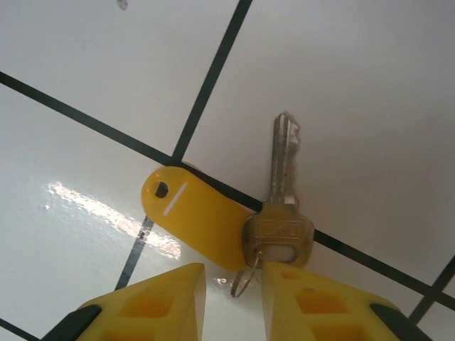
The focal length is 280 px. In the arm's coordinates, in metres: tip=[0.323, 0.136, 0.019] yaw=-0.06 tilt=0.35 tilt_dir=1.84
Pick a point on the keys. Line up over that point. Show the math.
Keys: pixel (279, 213)
Going straight down, the gripper lands at: (235, 266)
Error right in the picture ≈ 0.016 m
Error up in the picture ≈ 0.020 m
Picture right, in the arm's axes = (cos(yaw), sin(yaw)) = (cos(-0.06), sin(-0.06)) = (0.998, -0.060)
Picture up, in the arm's axes = (-sin(yaw), cos(yaw)) = (0.060, 0.998)
Move = error right × picture right + error up × picture up = 0.016 × (0.998, -0.060) + 0.020 × (0.060, 0.998) = (0.017, 0.019) m
Target = tip + move = (0.323, 0.136) + (0.017, 0.019) = (0.340, 0.155) m
Distance to move = √(0.017² + 0.019²) = 0.025 m
Already lined up (within 0.02 m)? 0.025 ≥ 0.02, so no
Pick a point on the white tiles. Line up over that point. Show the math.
White tiles: pixel (370, 78)
Going straight down, the gripper lands at: (235, 266)
Error right in the picture ≈ 0.043 m
Error up in the picture ≈ 0.063 m
Picture right, in the arm's axes = (cos(yaw), sin(yaw)) = (cos(-0.06), sin(-0.06)) = (0.998, -0.060)
Picture up, in the arm's axes = (-sin(yaw), cos(yaw)) = (0.060, 0.998)
Move = error right × picture right + error up × picture up = 0.043 × (0.998, -0.060) + 0.063 × (0.060, 0.998) = (0.047, 0.060) m
Target = tip + move = (0.323, 0.136) + (0.047, 0.060) = (0.370, 0.196) m
Distance to move = √(0.047² + 0.060²) = 0.076 m
Already lined up (within 0.02 m)? 0.076 ≥ 0.02, so no
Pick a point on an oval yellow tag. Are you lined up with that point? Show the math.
Oval yellow tag: pixel (190, 219)
Going straight down, the gripper lands at: (235, 266)
Error right in the picture ≈ -0.015 m
Error up in the picture ≈ 0.018 m
Picture right, in the arm's axes = (cos(yaw), sin(yaw)) = (cos(-0.06), sin(-0.06)) = (0.998, -0.060)
Picture up, in the arm's axes = (-sin(yaw), cos(yaw)) = (0.060, 0.998)
Move = error right × picture right + error up × picture up = -0.015 × (0.998, -0.060) + 0.018 × (0.060, 0.998) = (-0.014, 0.019) m
Target = tip + move = (0.323, 0.136) + (-0.014, 0.019) = (0.309, 0.155) m
Distance to move = √((-0.014)² + 0.019²) = 0.024 m
Lined up (within 0.02 m)? 0.024 ≥ 0.02, so no
